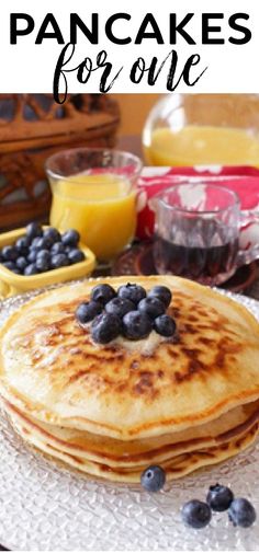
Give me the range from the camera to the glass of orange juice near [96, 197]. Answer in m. It's 0.923 m away.
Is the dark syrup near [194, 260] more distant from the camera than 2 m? no
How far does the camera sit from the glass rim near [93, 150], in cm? Its depth is about 96.3 cm.
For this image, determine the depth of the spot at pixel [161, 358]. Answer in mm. It's roughly 696 mm from the lens.
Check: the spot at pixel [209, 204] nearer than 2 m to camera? yes
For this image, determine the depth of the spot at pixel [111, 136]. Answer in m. It's roughly 0.996 m from the lens.
